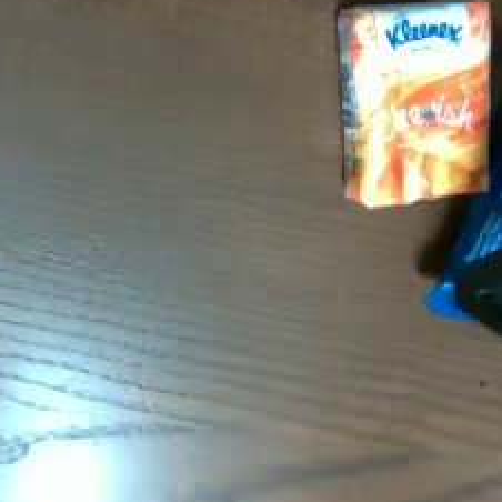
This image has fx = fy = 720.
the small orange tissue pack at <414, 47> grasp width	2.2in.
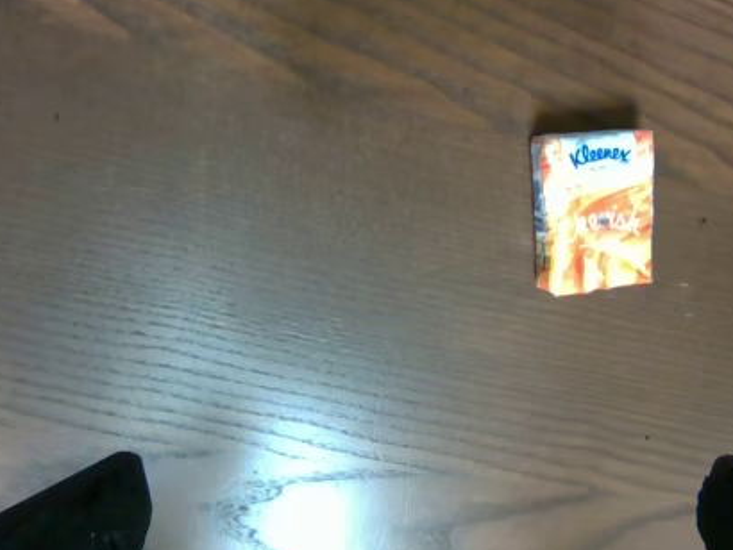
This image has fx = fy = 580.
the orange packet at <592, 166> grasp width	2.2in.
